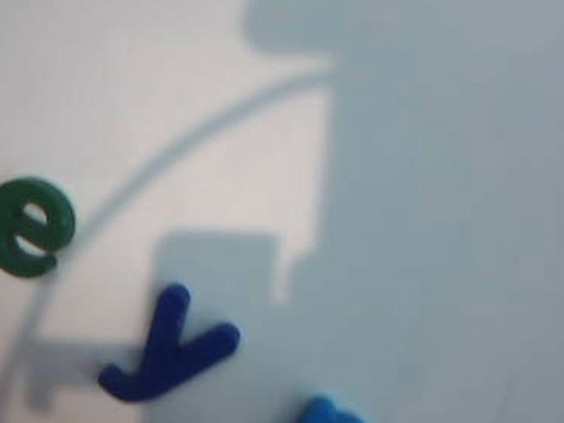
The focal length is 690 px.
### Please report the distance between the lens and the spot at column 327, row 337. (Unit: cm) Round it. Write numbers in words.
Seventeen centimetres.

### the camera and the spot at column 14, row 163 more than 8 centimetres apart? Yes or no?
Yes.

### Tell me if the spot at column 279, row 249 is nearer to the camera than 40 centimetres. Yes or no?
Yes.

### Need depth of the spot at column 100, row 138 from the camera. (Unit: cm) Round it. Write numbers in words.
Seventeen centimetres.

